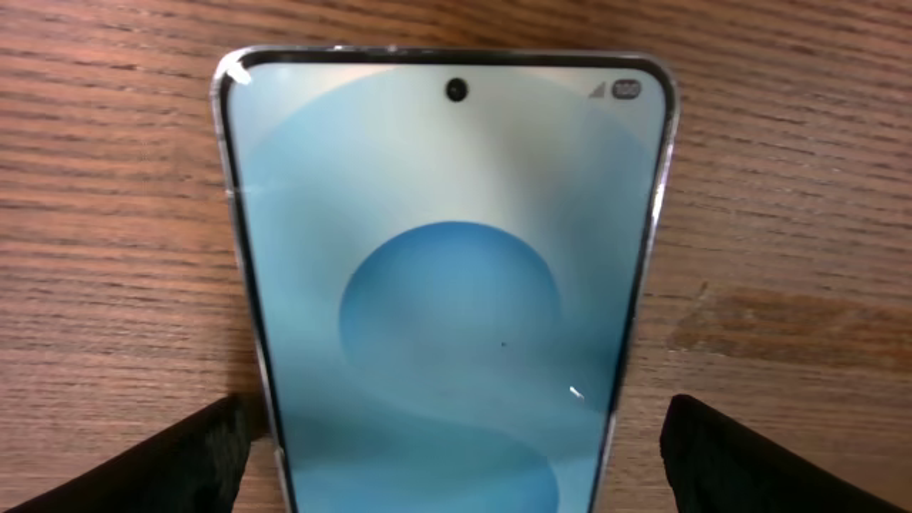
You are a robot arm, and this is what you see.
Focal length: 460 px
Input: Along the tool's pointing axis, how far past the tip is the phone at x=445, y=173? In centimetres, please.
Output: 0.6 centimeters
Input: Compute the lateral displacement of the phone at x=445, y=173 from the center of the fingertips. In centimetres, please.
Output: left: 0.1 centimeters
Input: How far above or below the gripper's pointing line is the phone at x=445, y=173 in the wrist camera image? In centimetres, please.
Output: up: 5.0 centimeters
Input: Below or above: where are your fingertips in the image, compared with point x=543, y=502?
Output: above
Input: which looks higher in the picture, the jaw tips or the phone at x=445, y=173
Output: the phone at x=445, y=173
